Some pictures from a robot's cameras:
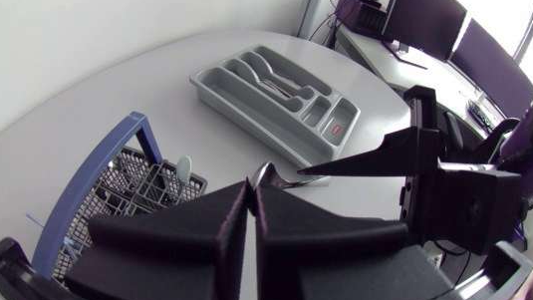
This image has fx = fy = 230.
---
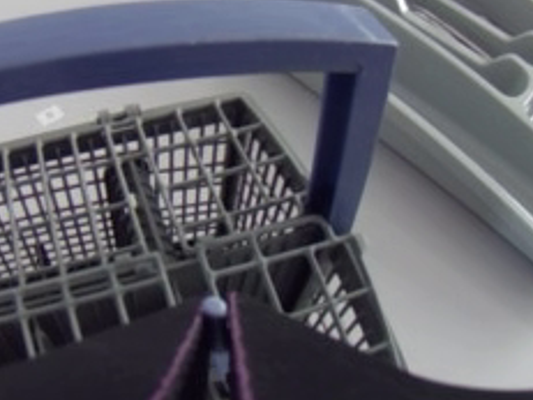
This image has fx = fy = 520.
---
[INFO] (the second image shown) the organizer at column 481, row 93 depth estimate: 37.0 cm
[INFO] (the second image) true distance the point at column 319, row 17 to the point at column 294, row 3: 0.7 cm
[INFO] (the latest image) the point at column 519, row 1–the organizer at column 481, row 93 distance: 19.4 cm
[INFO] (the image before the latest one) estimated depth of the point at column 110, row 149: 15.1 cm
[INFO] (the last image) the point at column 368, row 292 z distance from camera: 16.8 cm
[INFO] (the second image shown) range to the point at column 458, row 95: 38.4 cm
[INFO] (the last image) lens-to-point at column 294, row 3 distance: 11.1 cm
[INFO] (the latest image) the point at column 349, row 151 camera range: 14.3 cm
